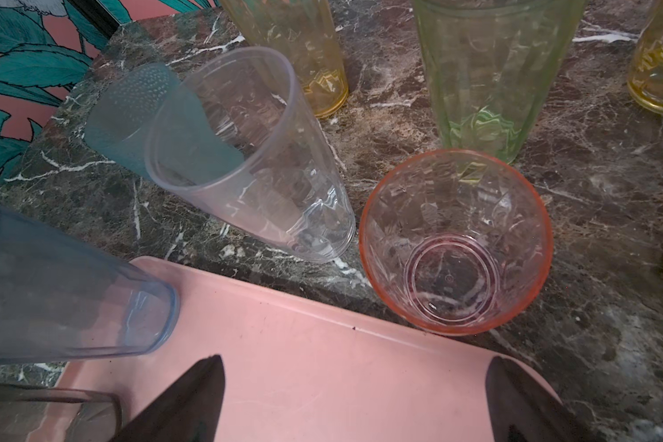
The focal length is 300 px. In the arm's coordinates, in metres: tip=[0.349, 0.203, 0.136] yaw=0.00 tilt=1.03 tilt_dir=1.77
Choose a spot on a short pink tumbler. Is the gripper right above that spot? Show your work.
Short pink tumbler: at (463, 283)
Going straight down, the gripper lands at: (406, 385)
Gap right in the image ≈ 0.046 m
Gap up in the image ≈ 0.057 m
Image right, in the arm's axes = (cos(yaw), sin(yaw)) = (cos(0.00), sin(0.00)) = (1.000, 0.000)
Image up, in the arm's axes = (-sin(yaw), cos(yaw)) = (0.000, 1.000)
Move = gap right × image right + gap up × image up = 0.046 × (1.000, 0.000) + 0.057 × (0.000, 1.000) = (0.046, 0.057) m
New position = tip + move = (0.349, 0.203) + (0.046, 0.057) = (0.395, 0.260) m
Distance to move = √(0.046² + 0.057²) = 0.073 m
Lined up (within 0.02 m)? 0.073 ≥ 0.02, so no
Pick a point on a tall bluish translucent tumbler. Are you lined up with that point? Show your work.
Tall bluish translucent tumbler: at (251, 167)
Going straight down, the gripper lands at: (406, 385)
Gap right in the image ≈ -0.036 m
Gap up in the image ≈ 0.071 m
Image right, in the arm's axes = (cos(yaw), sin(yaw)) = (cos(0.00), sin(0.00)) = (1.000, 0.000)
Image up, in the arm's axes = (-sin(yaw), cos(yaw)) = (0.000, 1.000)
Move = gap right × image right + gap up × image up = -0.036 × (1.000, 0.000) + 0.071 × (0.000, 1.000) = (-0.036, 0.071) m
New position = tip + move = (0.349, 0.203) + (-0.036, 0.071) = (0.313, 0.274) m
Distance to move = √((-0.036)² + 0.071²) = 0.080 m
Lined up (within 0.02 m)? 0.080 ≥ 0.02, so no
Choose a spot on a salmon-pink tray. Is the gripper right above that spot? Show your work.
Salmon-pink tray: at (345, 386)
Going straight down, the gripper lands at: (406, 385)
Gap right in the image ≈ -0.041 m
Gap up in the image ≈ -0.001 m
Image right, in the arm's axes = (cos(yaw), sin(yaw)) = (cos(0.00), sin(0.00)) = (1.000, 0.000)
Image up, in the arm's axes = (-sin(yaw), cos(yaw)) = (0.000, 1.000)
Move = gap right × image right + gap up × image up = -0.041 × (1.000, 0.000) + (-0.001) × (0.000, 1.000) = (-0.041, -0.001) m
New position = tip + move = (0.349, 0.203) + (-0.041, -0.001) = (0.308, 0.202) m
Distance to move = √((-0.041)² + (-0.001)²) = 0.041 m
Lined up (within 0.02 m)? 0.041 ≥ 0.02, so no
